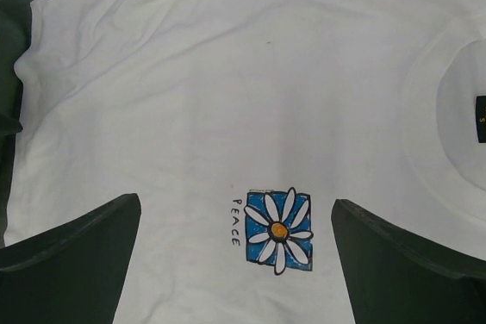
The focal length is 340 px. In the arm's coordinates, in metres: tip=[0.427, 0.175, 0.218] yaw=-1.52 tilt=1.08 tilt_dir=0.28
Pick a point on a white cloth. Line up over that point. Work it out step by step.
White cloth: pixel (201, 84)
Going straight down, the gripper lands at: (318, 214)
Gap right in the picture ≈ -0.128 m
Gap up in the picture ≈ 0.149 m
Picture right, in the arm's axes = (cos(yaw), sin(yaw)) = (cos(-1.52), sin(-1.52)) = (0.051, -0.999)
Picture up, in the arm's axes = (-sin(yaw), cos(yaw)) = (0.999, 0.051)
Move = gap right × picture right + gap up × picture up = -0.128 × (0.051, -0.999) + 0.149 × (0.999, 0.051) = (0.142, 0.135) m
New position = tip + move = (0.427, 0.175) + (0.142, 0.135) = (0.569, 0.310) m
Distance to move = √(0.142² + 0.135²) = 0.196 m
Lined up before the move (within 0.02 m)? 0.196 ≥ 0.02, so no
